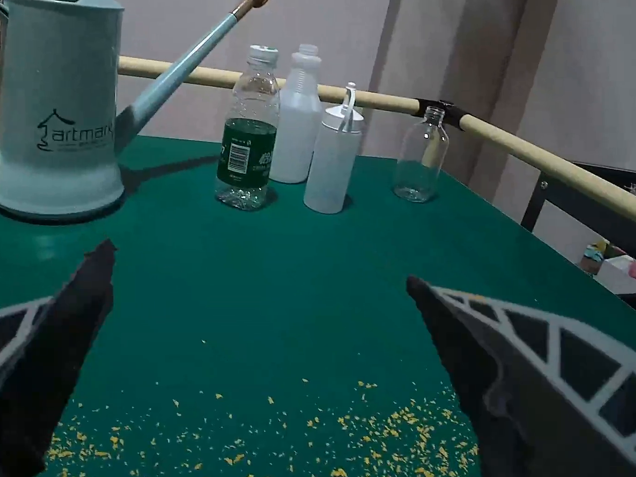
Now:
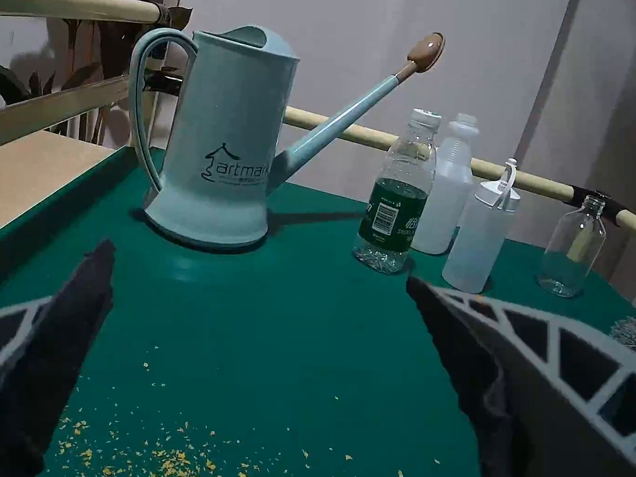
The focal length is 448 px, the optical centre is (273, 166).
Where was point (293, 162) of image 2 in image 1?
[140, 116]
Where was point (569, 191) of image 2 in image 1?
[414, 103]
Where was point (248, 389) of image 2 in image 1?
[114, 353]
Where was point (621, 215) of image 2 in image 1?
[465, 120]
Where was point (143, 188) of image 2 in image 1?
out of view
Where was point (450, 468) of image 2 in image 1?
[318, 382]
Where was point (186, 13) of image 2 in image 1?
out of view
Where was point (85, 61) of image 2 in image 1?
out of view
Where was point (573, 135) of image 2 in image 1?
[424, 49]
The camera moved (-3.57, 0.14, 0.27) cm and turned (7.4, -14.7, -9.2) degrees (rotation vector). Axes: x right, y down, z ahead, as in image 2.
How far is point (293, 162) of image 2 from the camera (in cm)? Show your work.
In image 1: (140, 116)
Lens distortion: small
Without the rotation = (140, 116) rotated by (-7.4, 14.7, 9.2) degrees = (263, 164)
Parallax in x = 263 − 293 = -30 px
Pixels from centre = 263 − 273 = -10 px
Depth = (focal length × move right − pixels from centre × move ahead) / parallax = (448 × (-3.57) − (-10) × 0.27) / (-30) = (-1599.36 − (-2.7)) / (-30) = -1596.66 / (-30) = 53.2 cm
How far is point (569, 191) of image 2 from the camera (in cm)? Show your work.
In image 1: (414, 103)
Lens distortion: too large to triangulate
Depth ≈ 68.9 cm
